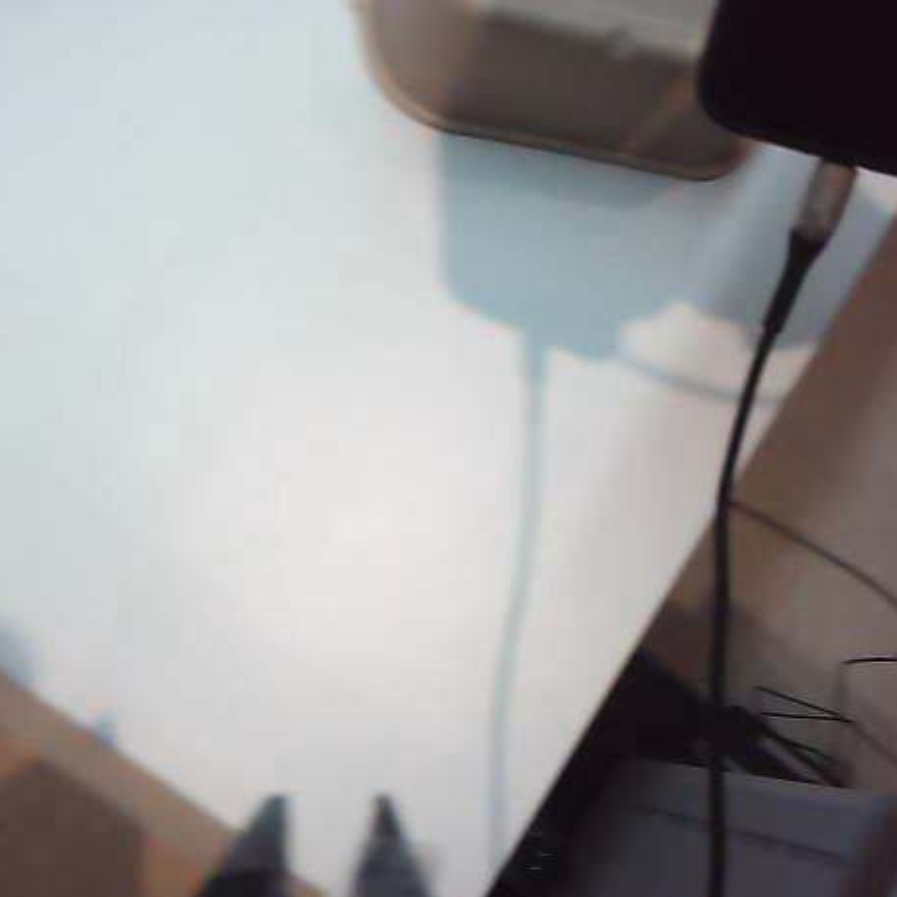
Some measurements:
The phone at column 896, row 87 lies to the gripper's right.
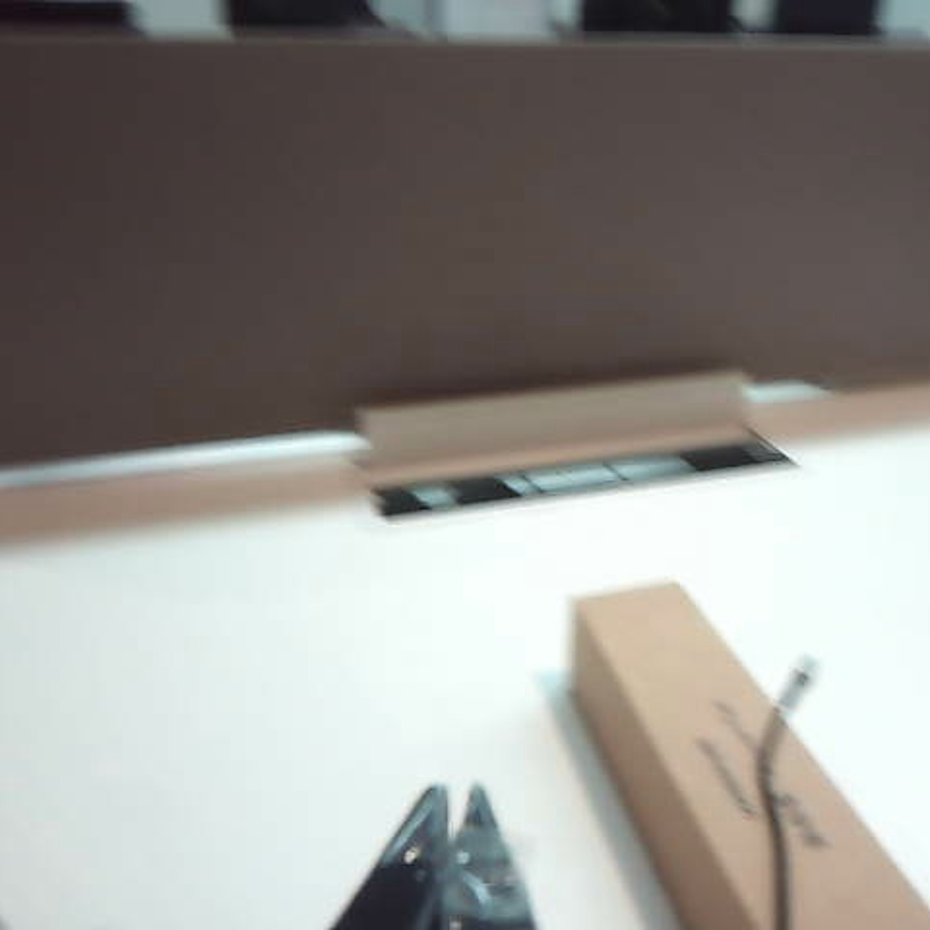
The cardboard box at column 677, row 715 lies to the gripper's right.
